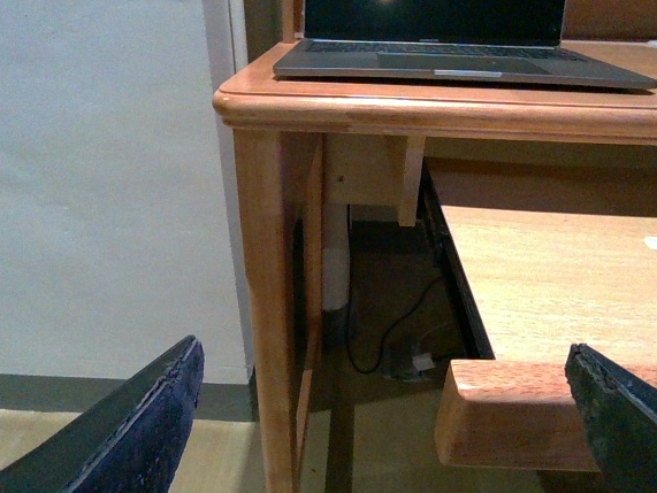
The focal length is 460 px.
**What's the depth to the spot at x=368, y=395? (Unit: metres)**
0.989

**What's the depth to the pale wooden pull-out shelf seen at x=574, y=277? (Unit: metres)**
0.273

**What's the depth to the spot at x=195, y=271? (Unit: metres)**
0.761

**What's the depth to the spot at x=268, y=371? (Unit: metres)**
0.481

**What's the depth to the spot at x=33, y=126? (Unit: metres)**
0.653

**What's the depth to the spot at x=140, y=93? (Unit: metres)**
0.625

